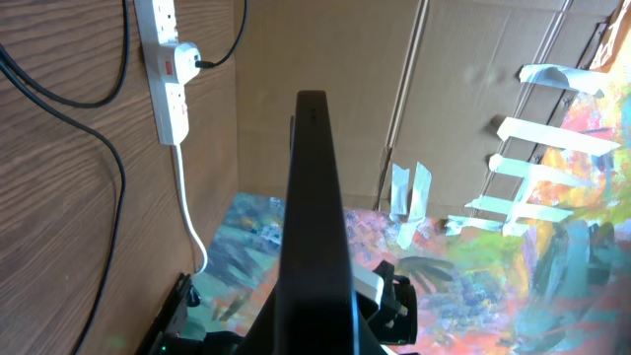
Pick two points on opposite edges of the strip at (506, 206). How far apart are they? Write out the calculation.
Actual size ~ 29.4 cm
Edge pixels: (472, 201), (566, 217)
Size in the image = sqrt((566 - 472)**2 + (217 - 201)**2) = 95 px
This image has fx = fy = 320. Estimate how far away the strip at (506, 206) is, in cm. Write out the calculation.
Distance = focal length * actual size / size in the image = 320 * 29.4 / 95 = 99.0 cm
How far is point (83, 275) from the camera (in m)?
0.357
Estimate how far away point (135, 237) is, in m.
0.453
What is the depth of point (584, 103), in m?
0.783
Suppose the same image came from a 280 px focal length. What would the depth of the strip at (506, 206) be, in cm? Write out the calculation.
Distance = focal length * actual size / size in the image = 280 * 29.4 / 95 = 86.7 cm
